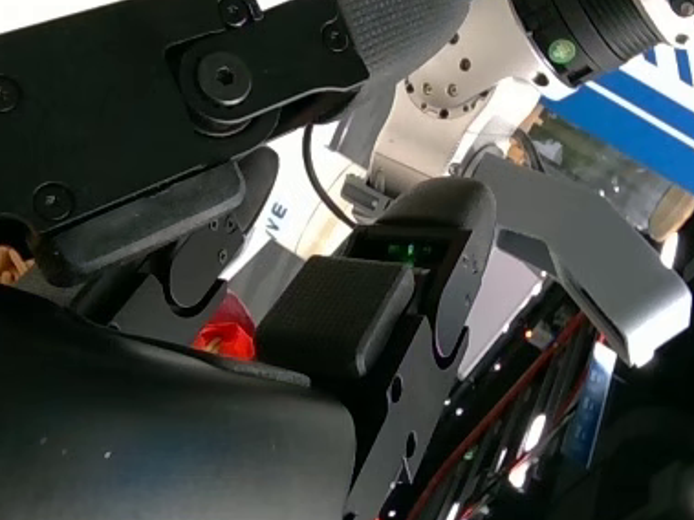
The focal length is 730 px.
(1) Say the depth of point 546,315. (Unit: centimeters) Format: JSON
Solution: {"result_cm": 544.5}
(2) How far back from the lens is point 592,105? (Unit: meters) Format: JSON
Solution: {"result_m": 1.264}
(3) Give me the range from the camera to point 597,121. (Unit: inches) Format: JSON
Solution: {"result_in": 50.2}
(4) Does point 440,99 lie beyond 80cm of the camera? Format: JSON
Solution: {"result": false}
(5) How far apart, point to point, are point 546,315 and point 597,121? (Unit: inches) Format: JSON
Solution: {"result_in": 171.3}
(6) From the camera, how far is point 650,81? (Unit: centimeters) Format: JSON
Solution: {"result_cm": 118.1}
